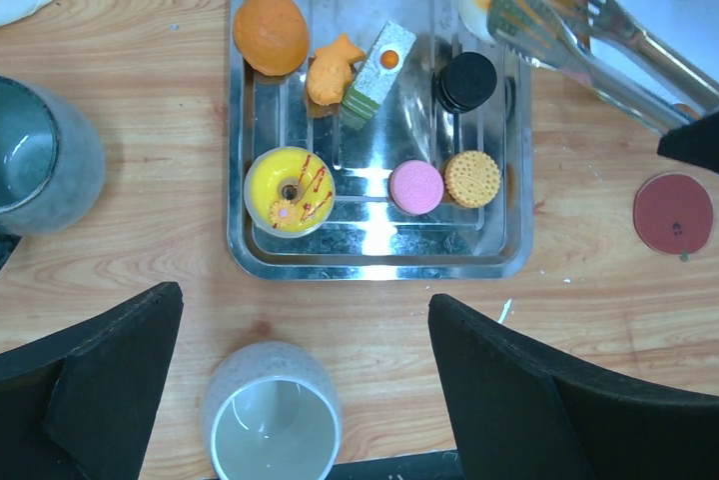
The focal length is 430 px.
Prompt: Which direction and how far sideways to align the fingertips with the grey mug? Round it.
Response: left: 0.22 m

Prompt: If the end effector travels 0.067 m straight along where it's pointed, does it stop short of the grey mug? Return a boolean.
Response: true

